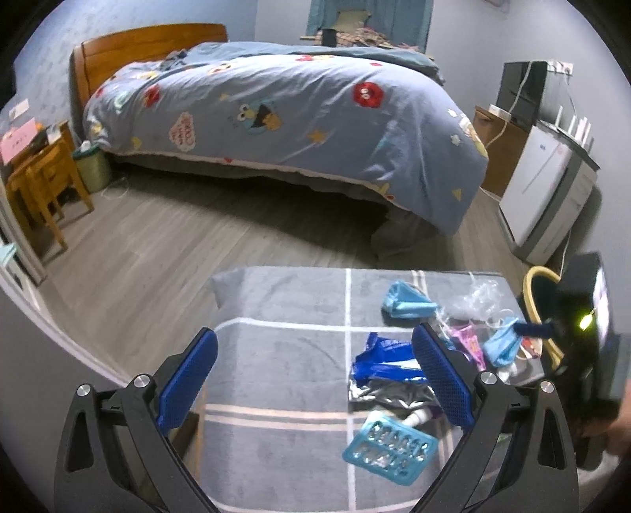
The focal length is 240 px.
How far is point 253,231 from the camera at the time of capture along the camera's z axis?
76.4cm

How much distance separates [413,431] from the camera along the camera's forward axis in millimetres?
203

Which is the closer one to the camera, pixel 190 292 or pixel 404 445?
pixel 404 445

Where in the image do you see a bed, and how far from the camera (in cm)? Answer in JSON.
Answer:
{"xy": [296, 118], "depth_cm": 57.6}

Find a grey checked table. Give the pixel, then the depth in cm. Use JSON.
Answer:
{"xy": [284, 355], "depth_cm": 28.0}

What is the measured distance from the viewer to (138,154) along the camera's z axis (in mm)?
884

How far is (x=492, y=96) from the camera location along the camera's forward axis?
173.8cm

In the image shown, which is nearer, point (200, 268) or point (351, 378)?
point (351, 378)

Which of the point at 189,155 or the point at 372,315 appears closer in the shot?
the point at 372,315

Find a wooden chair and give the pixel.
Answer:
(40, 190)

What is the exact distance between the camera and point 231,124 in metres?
0.639

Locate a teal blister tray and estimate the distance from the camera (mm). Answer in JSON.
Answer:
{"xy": [391, 448], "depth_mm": 193}

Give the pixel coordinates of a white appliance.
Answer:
(548, 193)

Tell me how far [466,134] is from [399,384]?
57.0cm

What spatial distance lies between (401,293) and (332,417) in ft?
0.611

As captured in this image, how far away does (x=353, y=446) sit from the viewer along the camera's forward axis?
0.202 metres

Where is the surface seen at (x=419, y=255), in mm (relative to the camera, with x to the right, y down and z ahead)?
(344, -19, 760)

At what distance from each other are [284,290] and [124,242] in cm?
74.2

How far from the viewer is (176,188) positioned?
2.985ft

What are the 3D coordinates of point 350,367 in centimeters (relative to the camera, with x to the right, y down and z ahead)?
(4.3, 13.2, 27.8)

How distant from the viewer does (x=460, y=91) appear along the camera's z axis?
6.271 ft

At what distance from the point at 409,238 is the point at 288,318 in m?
0.543
